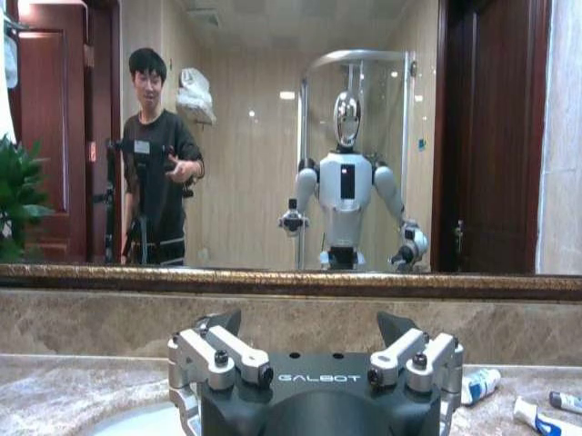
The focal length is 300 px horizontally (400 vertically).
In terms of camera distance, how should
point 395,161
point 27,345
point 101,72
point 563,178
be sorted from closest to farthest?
point 27,345 → point 563,178 → point 395,161 → point 101,72

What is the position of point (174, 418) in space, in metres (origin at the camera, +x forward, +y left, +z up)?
(0.350, 0.143, -0.172)

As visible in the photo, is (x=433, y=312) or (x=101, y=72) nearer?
(x=433, y=312)

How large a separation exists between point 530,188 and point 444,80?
0.442 metres

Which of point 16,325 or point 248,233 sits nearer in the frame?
point 16,325

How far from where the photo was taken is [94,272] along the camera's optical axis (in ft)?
1.398

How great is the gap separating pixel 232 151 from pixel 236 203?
0.630 ft

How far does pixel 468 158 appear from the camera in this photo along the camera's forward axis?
0.907 meters

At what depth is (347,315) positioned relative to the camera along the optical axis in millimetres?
439

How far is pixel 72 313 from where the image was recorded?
42.4 cm

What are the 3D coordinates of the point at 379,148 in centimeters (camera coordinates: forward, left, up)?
(142.7, -40.8, 27.3)

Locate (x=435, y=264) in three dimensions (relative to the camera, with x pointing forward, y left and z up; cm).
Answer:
(96.1, -45.6, -9.9)

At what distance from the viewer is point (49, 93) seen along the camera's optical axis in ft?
6.367

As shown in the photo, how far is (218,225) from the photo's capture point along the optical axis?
1404mm

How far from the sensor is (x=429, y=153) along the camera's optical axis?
105.4cm

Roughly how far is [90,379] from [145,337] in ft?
0.234

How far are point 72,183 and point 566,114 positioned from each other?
2461 millimetres

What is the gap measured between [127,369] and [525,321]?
0.576 metres

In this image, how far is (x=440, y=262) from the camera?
0.952m

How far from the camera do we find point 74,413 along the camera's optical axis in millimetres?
323

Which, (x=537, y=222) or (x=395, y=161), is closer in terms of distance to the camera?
(x=537, y=222)

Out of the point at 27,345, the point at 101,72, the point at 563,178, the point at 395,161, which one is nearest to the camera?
the point at 27,345

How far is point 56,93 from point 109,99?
1.035 feet
